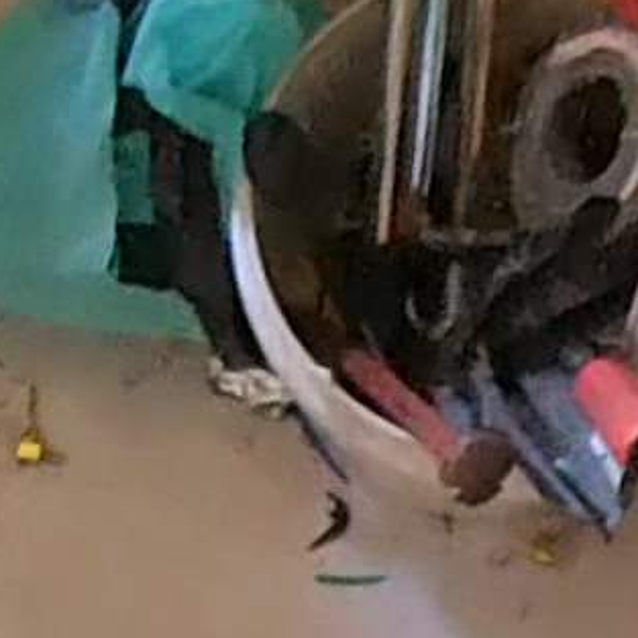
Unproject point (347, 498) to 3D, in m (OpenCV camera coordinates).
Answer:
(0.014, 0.088, 0.662)

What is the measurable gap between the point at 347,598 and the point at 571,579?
0.107m

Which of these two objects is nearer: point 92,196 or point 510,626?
point 92,196

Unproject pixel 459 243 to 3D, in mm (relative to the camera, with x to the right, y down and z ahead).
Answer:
(57, -31, 558)

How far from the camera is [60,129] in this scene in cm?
56.4

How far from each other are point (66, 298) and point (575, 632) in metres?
0.284

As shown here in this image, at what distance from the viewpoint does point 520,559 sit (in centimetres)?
65.4

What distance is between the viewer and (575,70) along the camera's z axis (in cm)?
56.3

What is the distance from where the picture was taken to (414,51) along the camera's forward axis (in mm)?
568

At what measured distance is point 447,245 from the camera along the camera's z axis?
1.839ft

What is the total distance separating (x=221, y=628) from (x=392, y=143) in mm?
241

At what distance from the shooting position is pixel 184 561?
25.37 inches

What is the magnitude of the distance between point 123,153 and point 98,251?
0.148 feet

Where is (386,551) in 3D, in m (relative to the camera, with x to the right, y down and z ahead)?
(0.032, 0.112, 0.655)

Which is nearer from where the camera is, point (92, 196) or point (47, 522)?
point (92, 196)

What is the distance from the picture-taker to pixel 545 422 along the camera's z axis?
20.81 inches

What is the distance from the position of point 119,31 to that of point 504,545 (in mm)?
303

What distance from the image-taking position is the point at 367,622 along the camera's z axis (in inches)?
25.34

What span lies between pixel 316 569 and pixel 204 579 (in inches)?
2.13

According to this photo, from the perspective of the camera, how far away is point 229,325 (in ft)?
1.920

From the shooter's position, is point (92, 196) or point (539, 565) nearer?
point (92, 196)
